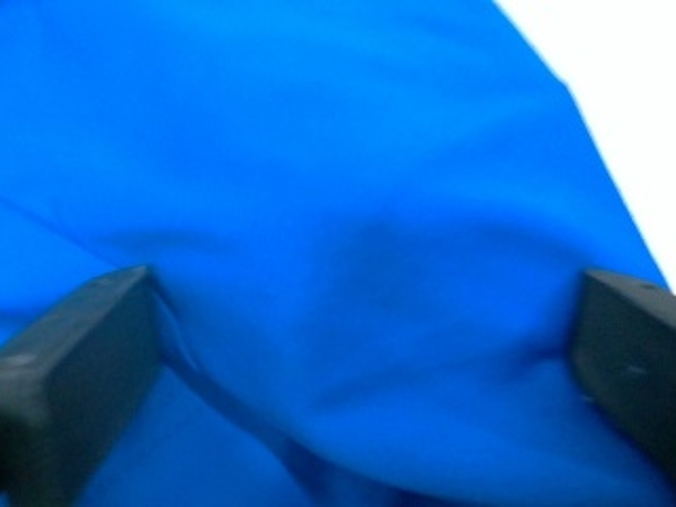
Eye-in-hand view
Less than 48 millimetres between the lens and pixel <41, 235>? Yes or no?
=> no
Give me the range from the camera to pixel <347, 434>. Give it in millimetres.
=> I'd say 82 millimetres.
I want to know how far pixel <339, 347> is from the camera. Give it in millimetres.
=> 87 millimetres or so.
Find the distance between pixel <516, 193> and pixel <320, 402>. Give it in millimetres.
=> Just about 57 millimetres.
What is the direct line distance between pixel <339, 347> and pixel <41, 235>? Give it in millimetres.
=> Roughly 65 millimetres in a straight line.
